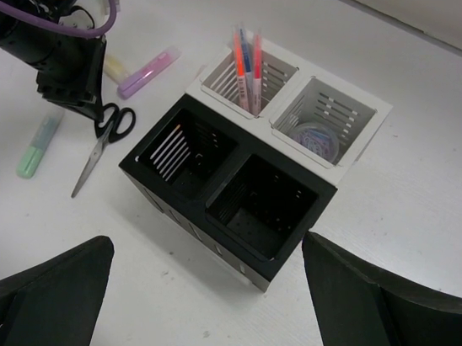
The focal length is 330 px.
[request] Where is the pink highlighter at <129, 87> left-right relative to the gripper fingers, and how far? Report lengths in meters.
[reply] 0.129 m left or so.
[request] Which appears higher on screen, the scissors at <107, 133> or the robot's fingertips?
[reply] The scissors at <107, 133> is higher in the picture.
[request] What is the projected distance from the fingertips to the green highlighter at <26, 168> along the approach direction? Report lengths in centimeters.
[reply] 26.1 cm ahead.
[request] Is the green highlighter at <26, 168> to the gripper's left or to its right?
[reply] Should be left.
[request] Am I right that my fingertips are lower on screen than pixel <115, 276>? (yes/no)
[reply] No.
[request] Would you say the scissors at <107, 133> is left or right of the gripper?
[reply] Easy: left.
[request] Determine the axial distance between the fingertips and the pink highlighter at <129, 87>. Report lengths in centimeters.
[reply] Still 37.6 cm.
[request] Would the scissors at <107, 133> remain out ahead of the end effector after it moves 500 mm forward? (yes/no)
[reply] No
